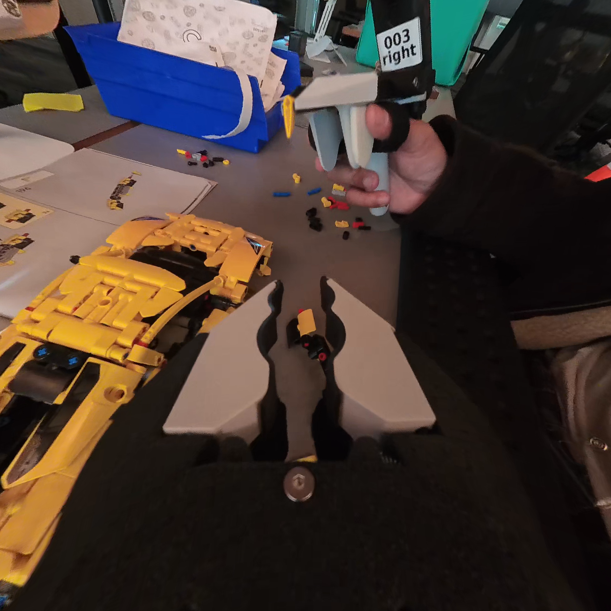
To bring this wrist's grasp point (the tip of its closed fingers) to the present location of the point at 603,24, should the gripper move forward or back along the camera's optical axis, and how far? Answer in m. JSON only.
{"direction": "forward", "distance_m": 0.550}

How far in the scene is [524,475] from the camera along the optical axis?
0.517 ft

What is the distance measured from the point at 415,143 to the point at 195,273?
0.220 meters

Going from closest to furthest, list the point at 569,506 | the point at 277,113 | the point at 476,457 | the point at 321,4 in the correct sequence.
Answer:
1. the point at 476,457
2. the point at 569,506
3. the point at 277,113
4. the point at 321,4

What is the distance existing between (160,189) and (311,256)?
0.215 metres

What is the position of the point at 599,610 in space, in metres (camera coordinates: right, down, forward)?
(0.188, 0.195, 0.164)

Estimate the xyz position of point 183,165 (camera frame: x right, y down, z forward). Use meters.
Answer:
(-0.177, -0.203, 0.373)

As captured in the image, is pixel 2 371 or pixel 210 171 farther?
pixel 210 171

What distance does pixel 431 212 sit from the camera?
10.80 inches

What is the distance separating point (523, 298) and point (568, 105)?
0.922 metres

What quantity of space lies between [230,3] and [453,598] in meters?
0.678

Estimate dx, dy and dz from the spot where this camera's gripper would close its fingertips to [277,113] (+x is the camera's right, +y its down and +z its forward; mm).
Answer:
(-47, -305, 273)

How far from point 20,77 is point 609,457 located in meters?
3.599

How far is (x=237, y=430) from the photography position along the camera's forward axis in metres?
0.065

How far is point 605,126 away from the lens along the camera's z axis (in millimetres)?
2325

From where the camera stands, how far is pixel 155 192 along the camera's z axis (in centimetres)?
32.1

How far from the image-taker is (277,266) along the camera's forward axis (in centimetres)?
27.5

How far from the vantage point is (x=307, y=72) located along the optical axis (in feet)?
2.520

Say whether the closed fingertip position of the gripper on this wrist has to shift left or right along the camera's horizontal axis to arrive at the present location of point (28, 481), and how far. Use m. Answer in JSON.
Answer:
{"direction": "left", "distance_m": 0.115}

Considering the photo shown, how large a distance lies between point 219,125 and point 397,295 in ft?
1.240

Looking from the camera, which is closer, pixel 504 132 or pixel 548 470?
pixel 548 470

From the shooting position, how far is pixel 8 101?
67.25 inches

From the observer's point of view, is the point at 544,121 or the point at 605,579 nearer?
the point at 605,579

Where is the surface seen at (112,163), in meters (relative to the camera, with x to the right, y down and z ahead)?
(-0.261, -0.192, 0.347)

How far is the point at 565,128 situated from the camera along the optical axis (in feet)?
2.477

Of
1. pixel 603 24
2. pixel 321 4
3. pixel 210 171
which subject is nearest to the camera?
pixel 210 171

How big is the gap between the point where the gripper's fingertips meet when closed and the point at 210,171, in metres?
0.316
